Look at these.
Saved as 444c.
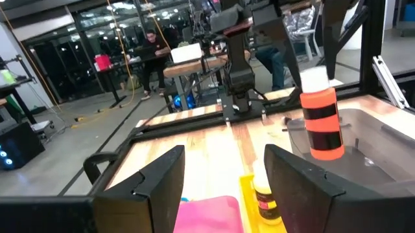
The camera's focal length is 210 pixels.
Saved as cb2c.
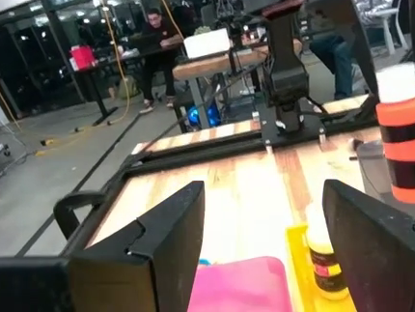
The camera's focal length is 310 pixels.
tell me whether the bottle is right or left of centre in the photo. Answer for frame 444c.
right
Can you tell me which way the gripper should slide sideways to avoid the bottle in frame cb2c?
left
